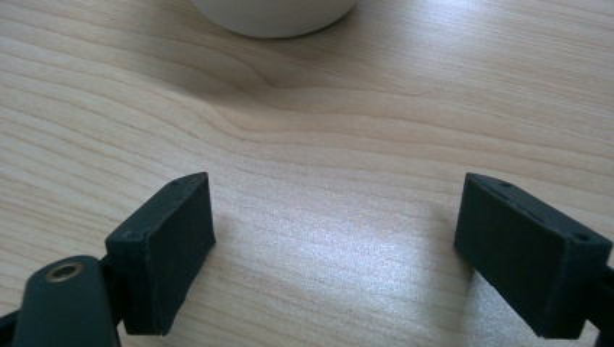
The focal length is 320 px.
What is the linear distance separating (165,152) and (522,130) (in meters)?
0.140

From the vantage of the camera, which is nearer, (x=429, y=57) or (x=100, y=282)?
(x=100, y=282)

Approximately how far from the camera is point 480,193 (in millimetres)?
79

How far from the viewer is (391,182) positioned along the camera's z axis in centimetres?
11.4

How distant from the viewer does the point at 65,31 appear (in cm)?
15.4

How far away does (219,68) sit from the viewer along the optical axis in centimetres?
14.1

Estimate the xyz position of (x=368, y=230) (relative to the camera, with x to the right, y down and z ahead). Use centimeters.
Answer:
(2.1, 1.9, 10.6)

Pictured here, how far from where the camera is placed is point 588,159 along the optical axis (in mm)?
119

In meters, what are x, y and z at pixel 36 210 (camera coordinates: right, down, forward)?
(-0.093, 0.013, 0.108)

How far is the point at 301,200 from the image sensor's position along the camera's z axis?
11.1 centimetres

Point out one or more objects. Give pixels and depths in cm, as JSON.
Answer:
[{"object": "white bowl", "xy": [275, 15], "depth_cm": 12.8}, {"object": "bare wooden counter", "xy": [348, 145], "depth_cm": 12.2}]

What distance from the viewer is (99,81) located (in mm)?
138

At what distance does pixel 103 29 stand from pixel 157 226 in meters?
0.141

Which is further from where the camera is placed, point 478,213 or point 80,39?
point 80,39

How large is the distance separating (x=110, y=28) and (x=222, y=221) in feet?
0.399

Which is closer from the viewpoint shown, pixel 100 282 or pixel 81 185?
pixel 100 282

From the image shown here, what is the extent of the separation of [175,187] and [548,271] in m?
0.085

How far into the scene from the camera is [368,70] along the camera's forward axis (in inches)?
5.50
